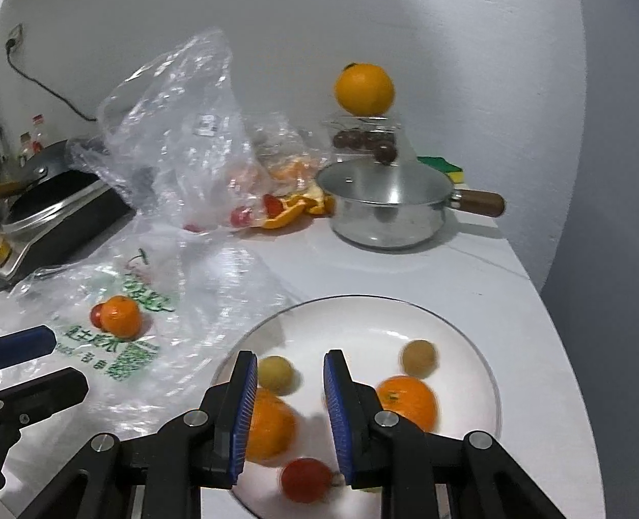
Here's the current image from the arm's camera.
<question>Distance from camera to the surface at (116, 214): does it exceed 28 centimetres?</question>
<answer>Yes</answer>
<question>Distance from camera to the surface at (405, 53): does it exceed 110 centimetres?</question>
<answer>No</answer>
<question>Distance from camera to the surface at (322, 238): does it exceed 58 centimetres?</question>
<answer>No</answer>
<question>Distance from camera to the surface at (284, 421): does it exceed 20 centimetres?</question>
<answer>No</answer>
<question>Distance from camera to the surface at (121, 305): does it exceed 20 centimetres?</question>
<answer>Yes</answer>
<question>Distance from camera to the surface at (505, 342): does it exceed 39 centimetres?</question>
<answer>No</answer>
